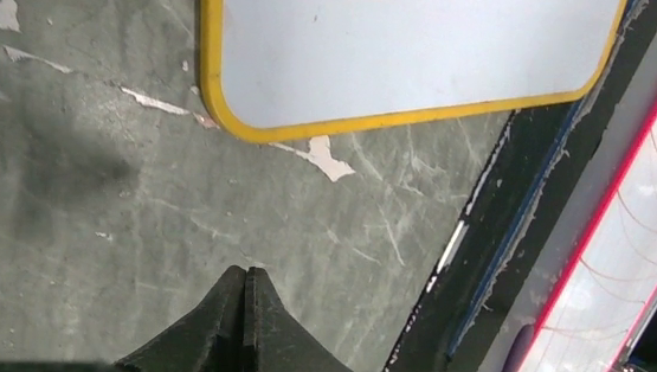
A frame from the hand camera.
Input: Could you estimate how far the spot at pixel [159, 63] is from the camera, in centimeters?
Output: 15.9cm.
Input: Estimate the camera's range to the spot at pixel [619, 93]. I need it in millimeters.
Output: 381mm.
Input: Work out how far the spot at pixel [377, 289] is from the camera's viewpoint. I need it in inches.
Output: 11.3in.
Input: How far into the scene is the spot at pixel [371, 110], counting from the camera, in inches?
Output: 8.9in.
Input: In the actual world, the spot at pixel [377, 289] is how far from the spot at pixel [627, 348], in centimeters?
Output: 56.7cm.
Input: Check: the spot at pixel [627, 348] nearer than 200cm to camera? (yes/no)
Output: Yes.
